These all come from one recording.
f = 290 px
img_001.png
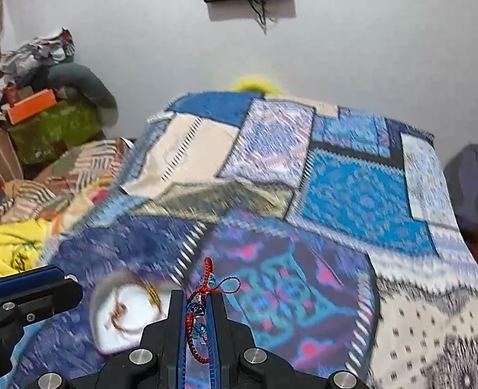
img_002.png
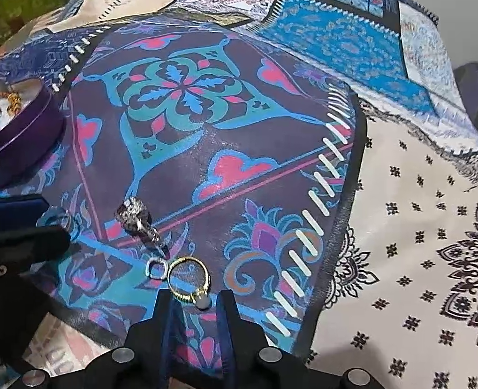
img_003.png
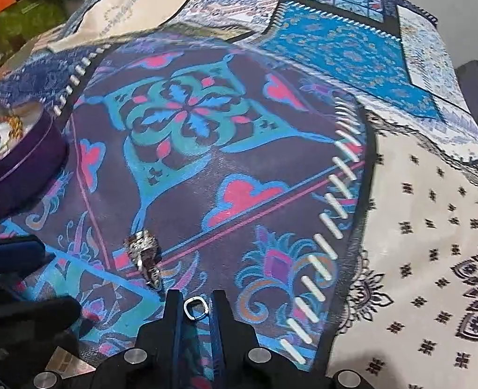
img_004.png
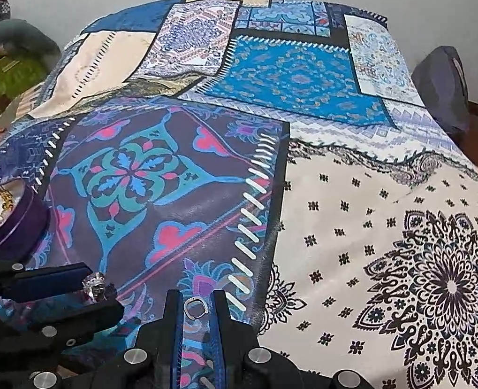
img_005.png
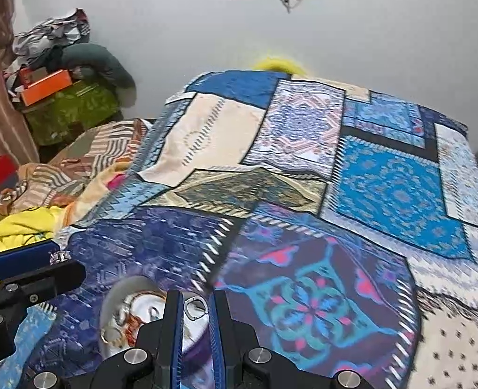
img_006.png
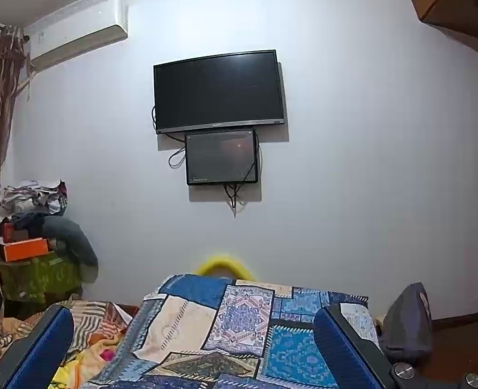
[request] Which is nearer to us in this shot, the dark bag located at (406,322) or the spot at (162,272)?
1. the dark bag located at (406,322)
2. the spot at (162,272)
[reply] 1
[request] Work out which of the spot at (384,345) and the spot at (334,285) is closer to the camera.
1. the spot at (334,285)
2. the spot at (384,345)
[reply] 2
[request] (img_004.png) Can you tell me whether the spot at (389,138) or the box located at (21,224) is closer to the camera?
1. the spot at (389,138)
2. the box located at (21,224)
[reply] 2
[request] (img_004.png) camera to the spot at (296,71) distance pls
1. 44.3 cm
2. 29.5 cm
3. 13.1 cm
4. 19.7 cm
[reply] 1
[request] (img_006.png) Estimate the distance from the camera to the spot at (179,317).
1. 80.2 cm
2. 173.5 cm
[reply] 1
